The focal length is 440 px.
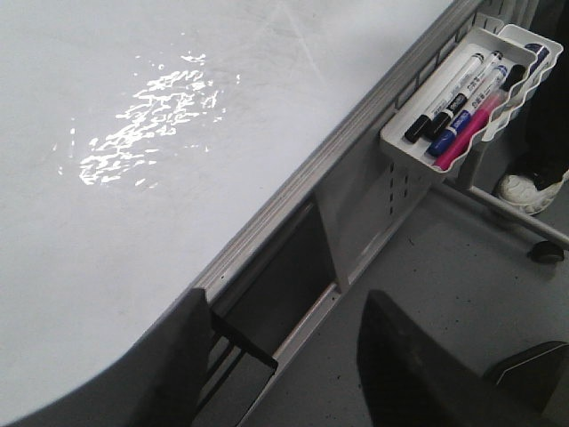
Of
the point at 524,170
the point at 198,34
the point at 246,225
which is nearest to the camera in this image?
the point at 198,34

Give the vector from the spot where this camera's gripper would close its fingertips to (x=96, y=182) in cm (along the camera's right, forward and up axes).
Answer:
(-10.6, 13.4, 4.0)

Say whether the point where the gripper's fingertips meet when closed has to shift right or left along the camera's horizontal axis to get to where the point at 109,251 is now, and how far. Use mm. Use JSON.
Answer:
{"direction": "left", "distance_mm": 101}

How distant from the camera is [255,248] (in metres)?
0.298

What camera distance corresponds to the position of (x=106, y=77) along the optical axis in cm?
24.7

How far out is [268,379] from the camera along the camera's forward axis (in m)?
0.624

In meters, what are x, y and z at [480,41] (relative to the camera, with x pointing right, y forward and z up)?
(0.237, 0.537, 0.187)

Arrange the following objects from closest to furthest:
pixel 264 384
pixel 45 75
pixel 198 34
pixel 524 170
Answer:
pixel 45 75 → pixel 198 34 → pixel 264 384 → pixel 524 170

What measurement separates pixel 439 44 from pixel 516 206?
86.8 cm

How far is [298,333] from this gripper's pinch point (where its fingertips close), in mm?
575

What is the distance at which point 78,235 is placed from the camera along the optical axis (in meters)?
0.247

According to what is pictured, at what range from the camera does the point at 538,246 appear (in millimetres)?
1072

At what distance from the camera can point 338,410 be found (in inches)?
39.07

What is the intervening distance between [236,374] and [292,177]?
0.974 feet

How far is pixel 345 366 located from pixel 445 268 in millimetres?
351

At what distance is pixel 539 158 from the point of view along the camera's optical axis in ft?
3.648

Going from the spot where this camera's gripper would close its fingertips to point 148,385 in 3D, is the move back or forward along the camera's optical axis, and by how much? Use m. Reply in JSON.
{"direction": "back", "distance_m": 0.046}

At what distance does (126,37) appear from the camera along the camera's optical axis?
0.822 ft

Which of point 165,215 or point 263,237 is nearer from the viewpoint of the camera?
point 165,215

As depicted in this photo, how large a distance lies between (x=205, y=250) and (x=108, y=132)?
3.67 inches

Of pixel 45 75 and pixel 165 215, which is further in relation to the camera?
pixel 165 215

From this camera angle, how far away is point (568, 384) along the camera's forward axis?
0.739 m

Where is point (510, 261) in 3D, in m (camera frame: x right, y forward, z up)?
(0.556, 1.089, -0.163)

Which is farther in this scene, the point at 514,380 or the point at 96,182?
the point at 514,380

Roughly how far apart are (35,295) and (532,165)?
1.173 metres

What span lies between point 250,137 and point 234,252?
0.255 feet

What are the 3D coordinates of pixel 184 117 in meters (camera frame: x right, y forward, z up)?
(-0.062, 0.272, 0.048)
